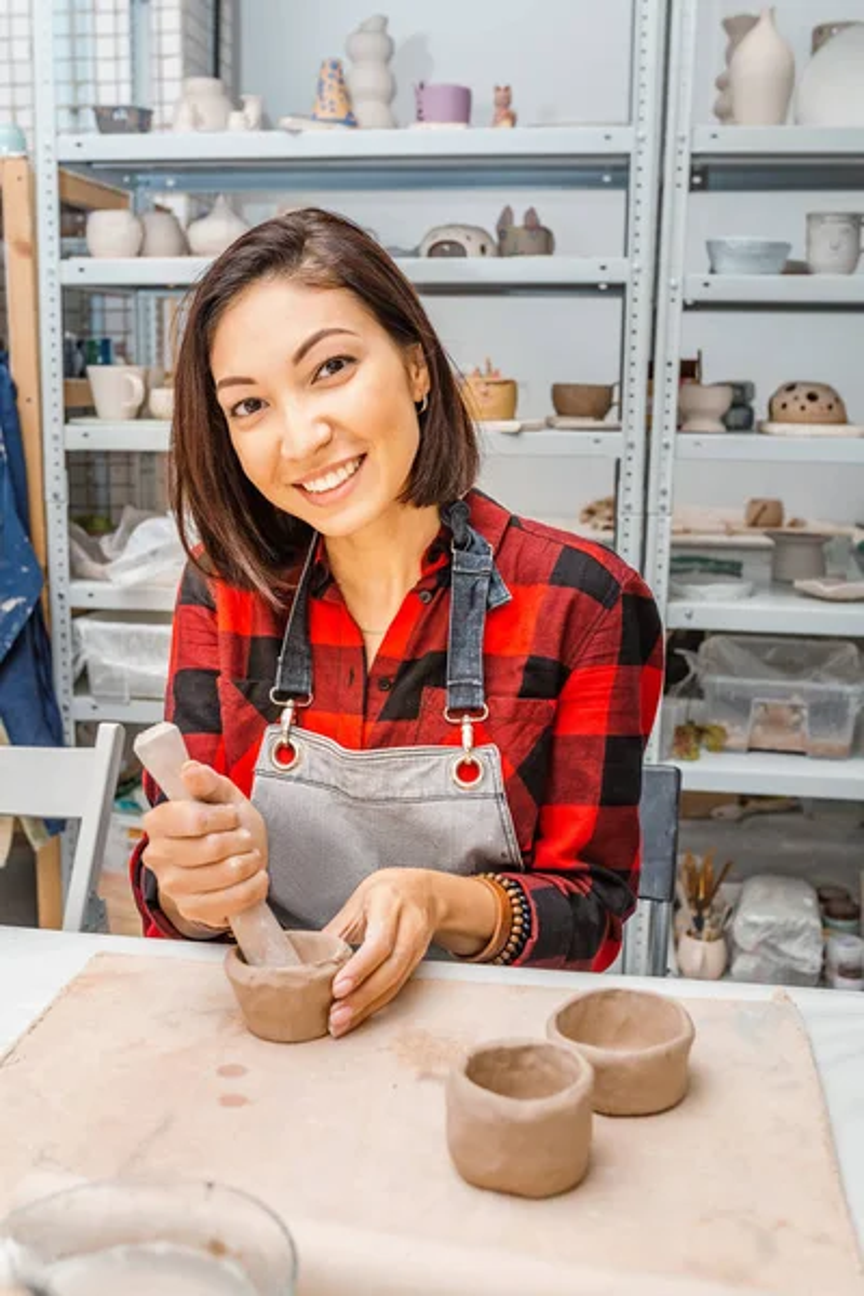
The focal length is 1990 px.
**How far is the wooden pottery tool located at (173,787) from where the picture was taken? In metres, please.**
1.44 m

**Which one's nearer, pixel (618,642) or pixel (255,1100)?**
pixel (255,1100)

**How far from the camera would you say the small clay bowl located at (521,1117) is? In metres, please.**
1.30 m

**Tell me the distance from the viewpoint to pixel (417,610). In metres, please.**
1.65 m

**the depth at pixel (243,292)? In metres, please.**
1.57 m

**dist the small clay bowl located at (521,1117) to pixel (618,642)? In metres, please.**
0.47 m

